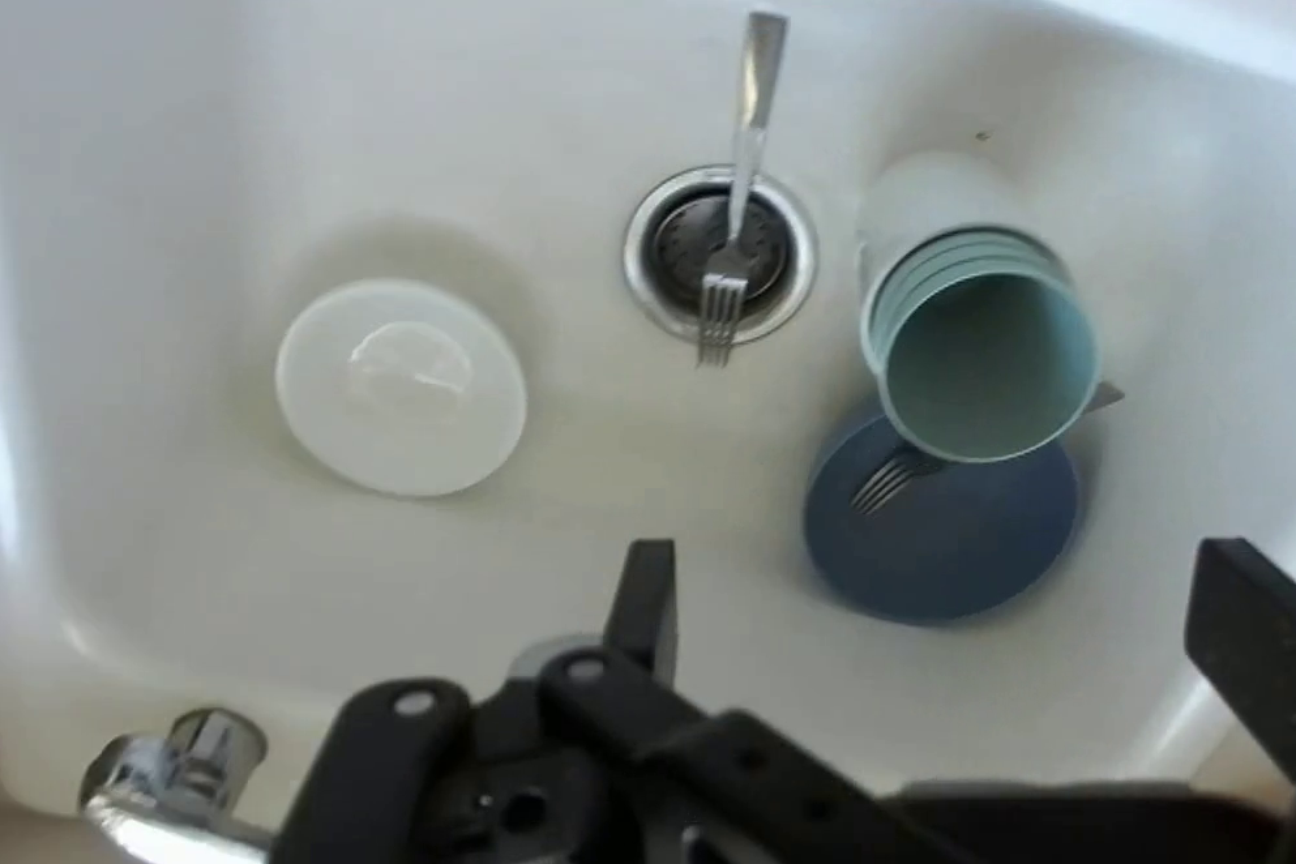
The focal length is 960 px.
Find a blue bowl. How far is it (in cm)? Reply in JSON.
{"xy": [932, 559], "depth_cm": 63.3}
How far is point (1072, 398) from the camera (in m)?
0.40
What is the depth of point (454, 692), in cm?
11.0
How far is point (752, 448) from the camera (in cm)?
62.4
